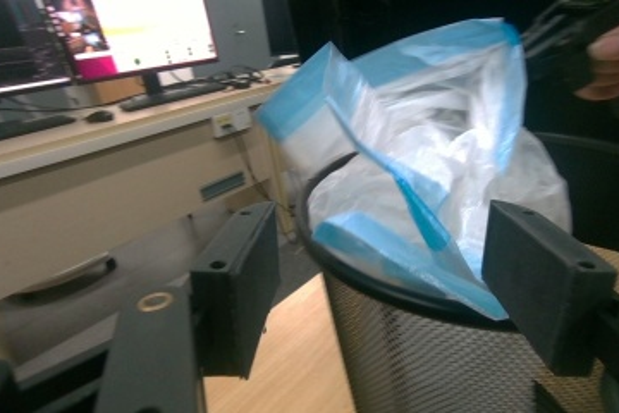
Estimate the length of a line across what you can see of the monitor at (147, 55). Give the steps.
Physical size ≈ 59.1 cm
Edge pixels: (69, 55), (217, 55)
Apparent size = 217 - 69 = 148 px
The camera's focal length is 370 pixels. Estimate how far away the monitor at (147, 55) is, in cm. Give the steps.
Depth = focal length * physical size / apparent size = 370 * 59.1 / 148 = 147.8 cm
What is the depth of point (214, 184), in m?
1.576
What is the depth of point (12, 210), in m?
1.103
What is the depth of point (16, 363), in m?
1.317
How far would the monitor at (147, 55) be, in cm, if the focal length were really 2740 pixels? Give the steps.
Depth = focal length * physical size / apparent size = 2740 * 59.1 / 148 = 1094.1 cm
